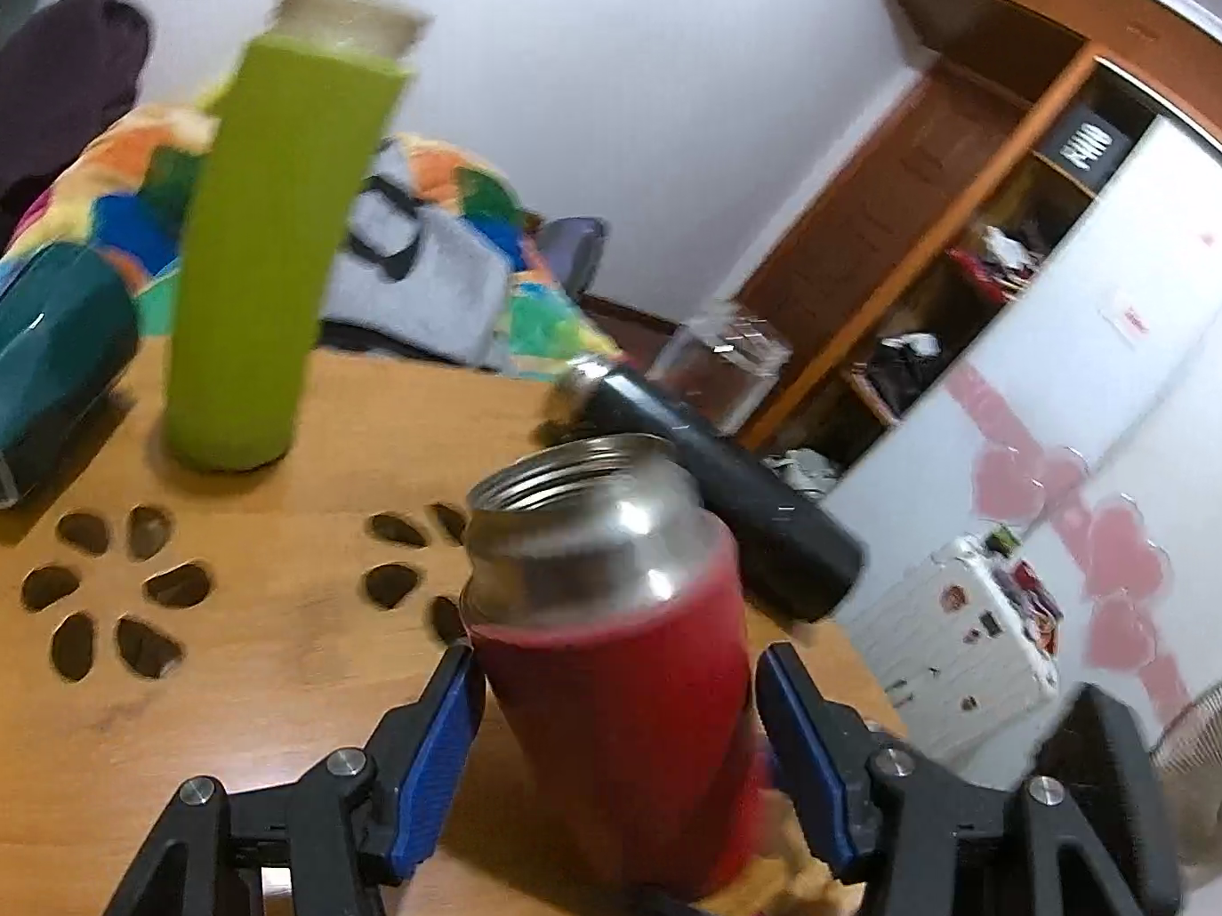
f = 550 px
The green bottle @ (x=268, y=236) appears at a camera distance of 5.1 in.
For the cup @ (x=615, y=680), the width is 2.0 in.
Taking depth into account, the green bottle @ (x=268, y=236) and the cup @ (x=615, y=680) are 6.5 in apart.
